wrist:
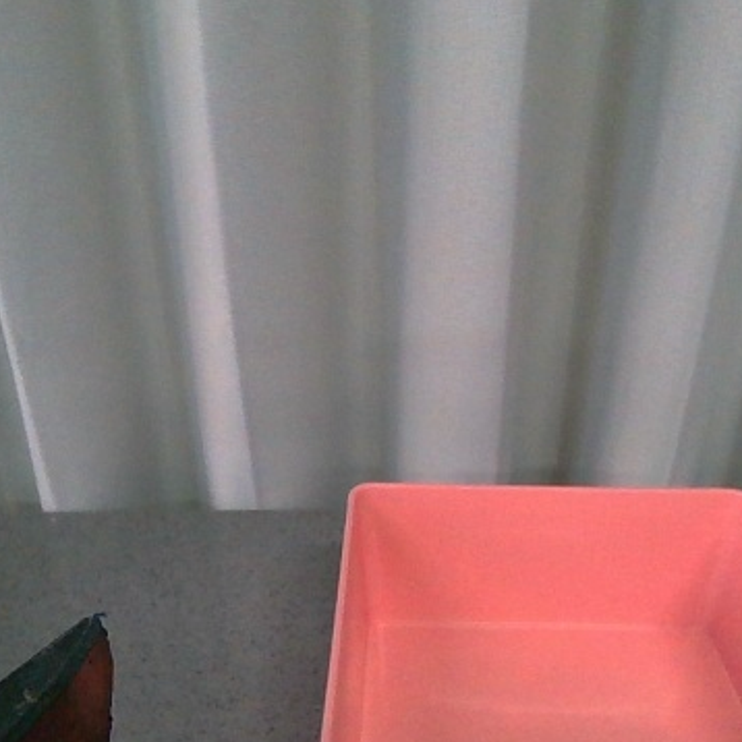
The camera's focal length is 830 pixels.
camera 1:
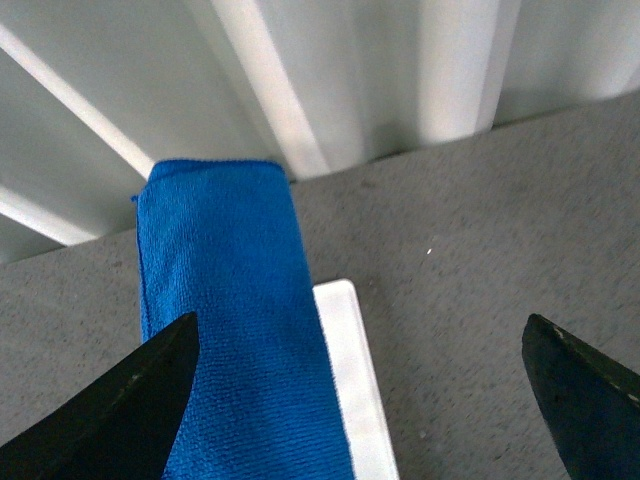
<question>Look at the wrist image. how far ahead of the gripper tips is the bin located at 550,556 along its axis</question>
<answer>348 mm</answer>
